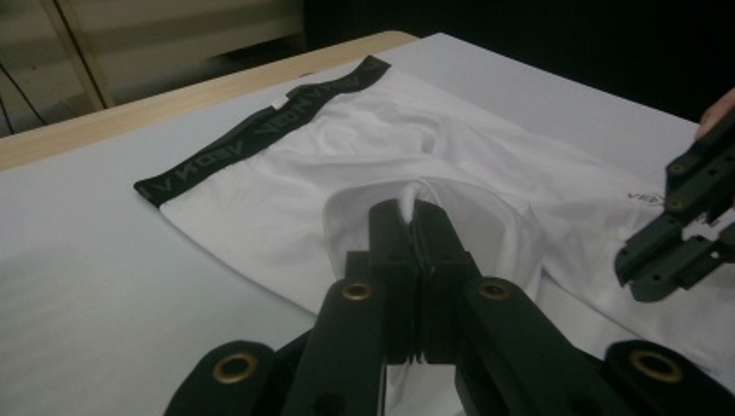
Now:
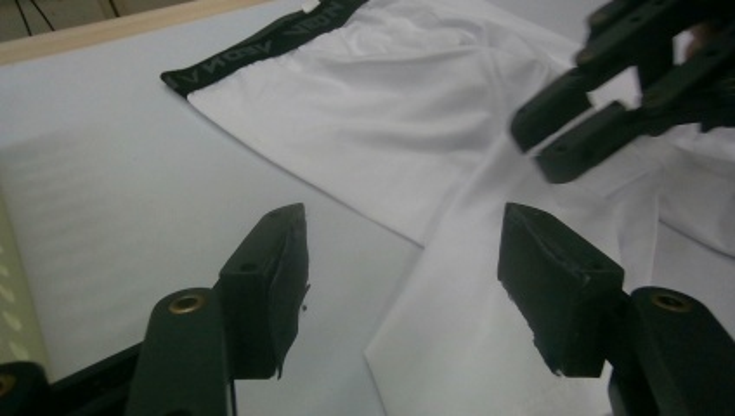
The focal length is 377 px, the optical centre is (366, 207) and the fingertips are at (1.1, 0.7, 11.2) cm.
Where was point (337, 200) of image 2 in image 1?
[307, 313]
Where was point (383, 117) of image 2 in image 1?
[349, 221]
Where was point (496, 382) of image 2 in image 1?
out of view
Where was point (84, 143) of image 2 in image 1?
[54, 264]
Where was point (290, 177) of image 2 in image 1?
[261, 291]
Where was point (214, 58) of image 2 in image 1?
[186, 163]
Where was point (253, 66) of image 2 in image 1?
[225, 171]
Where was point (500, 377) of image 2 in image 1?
out of view
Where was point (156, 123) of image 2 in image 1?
[129, 238]
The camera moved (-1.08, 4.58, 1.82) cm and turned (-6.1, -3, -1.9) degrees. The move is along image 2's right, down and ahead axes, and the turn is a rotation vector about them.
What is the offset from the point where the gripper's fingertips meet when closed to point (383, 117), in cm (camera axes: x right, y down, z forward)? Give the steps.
In image 1: (349, 221)
Lens distortion: small
Without the rotation = (349, 221) rotated by (6.1, 3, 1.9) degrees = (369, 181)
Disparity in y = 181 - 117 = 64 px
Pixels from centre = 181 - 207 = -26 px
Depth = (focal length * move down - pixels from centre * move ahead) / disparity = (377 * 4.58 - (-26) * 1.82) / 64 = (1726.66 - (-47.32)) / 64 = 1773.98 / 64 = 27.7 cm
Right of the camera = (x - centre x) * depth / focal length = (383 - 366) * 27.7 / 377 = 1.2 cm
Down from the camera = (y - centre y) * depth / focal length = (117 - 207) * 27.7 / 377 = -6.6 cm
From the fingertips = (right, down, depth) - fingertips = (1.2, -6.6, 27.7) - (1.1, 0.7, 11.2) = (0.1, -7.3, 16.5) cm
Between the fingers? no
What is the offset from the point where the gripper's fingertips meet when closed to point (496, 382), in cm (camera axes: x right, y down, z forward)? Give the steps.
In image 1: out of view, so can't triangulate
Depth: about 15.8 cm
Right of the camera = (x - centre x) * depth / focal length = (496 - 366) * 15.8 / 377 = 5.4 cm
Down from the camera = (y - centre y) * depth / focal length = (382 - 207) * 15.8 / 377 = 7.3 cm
From the fingertips = (right, down, depth) - fingertips = (5.4, 7.3, 15.8) - (1.1, 0.7, 11.2) = (4.3, 6.6, 4.6) cm
Between the fingers? no
